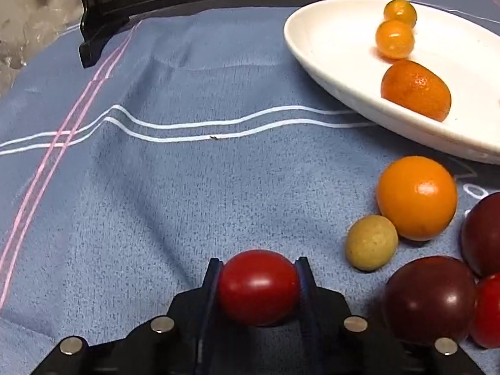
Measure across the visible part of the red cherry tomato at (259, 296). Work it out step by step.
True size ≈ 2.8 cm
Opposite edges: (259, 249), (259, 327)
Apparent size = 327 - 249 = 78 px
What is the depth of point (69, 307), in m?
0.113
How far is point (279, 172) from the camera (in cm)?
16.0
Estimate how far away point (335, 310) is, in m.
0.085
